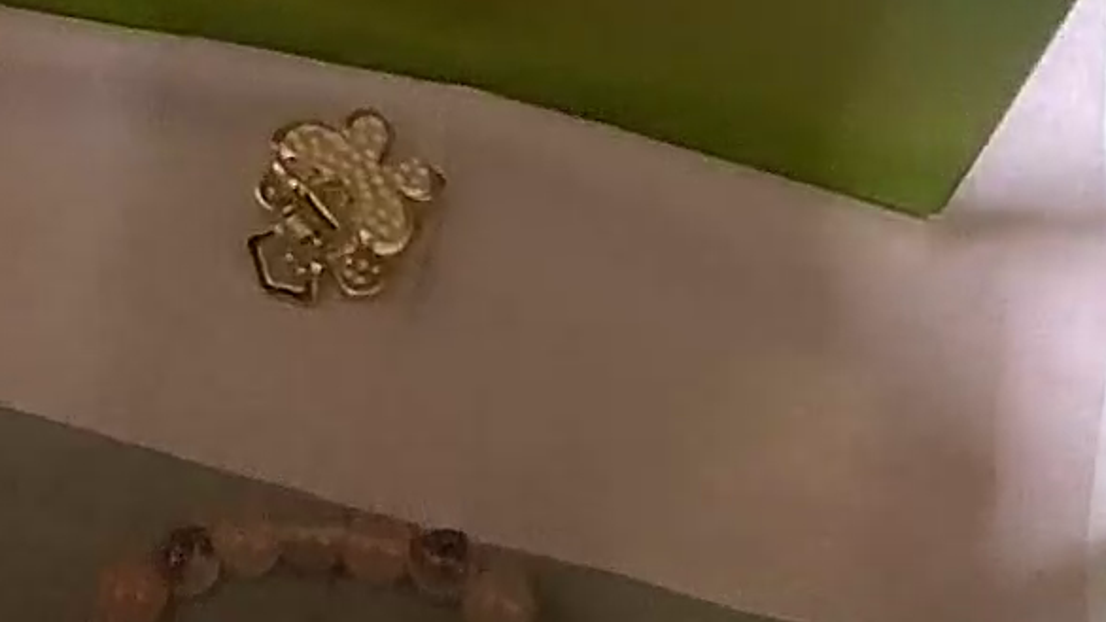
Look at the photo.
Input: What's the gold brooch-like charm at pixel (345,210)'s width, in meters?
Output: It measures about 0.022 meters.
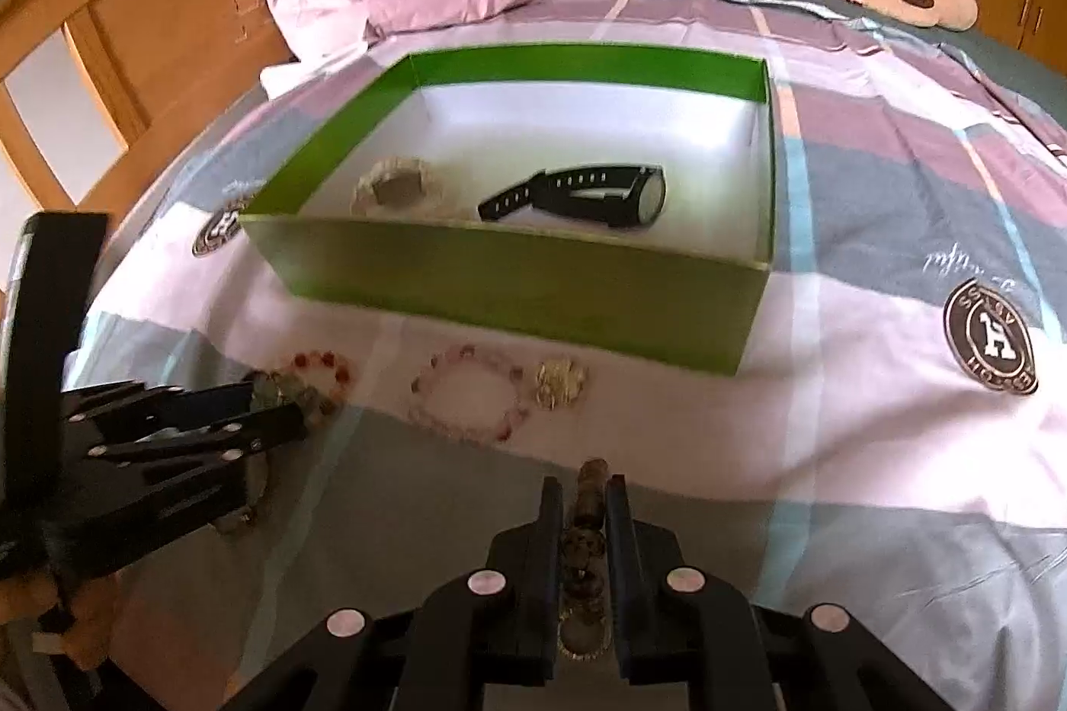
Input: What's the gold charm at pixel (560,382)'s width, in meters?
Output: It measures about 0.025 meters.
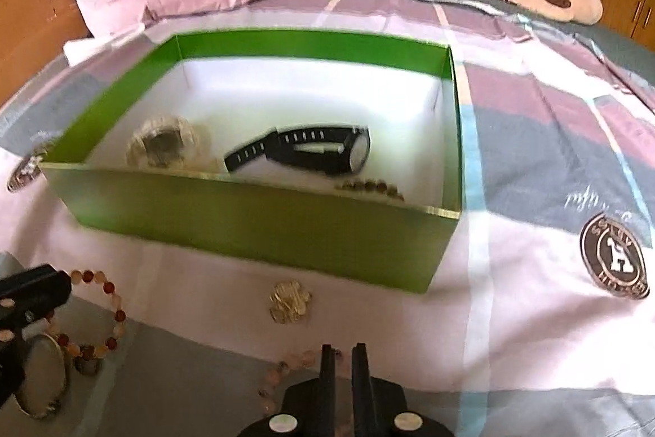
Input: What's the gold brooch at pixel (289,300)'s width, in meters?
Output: It measures about 0.022 meters.
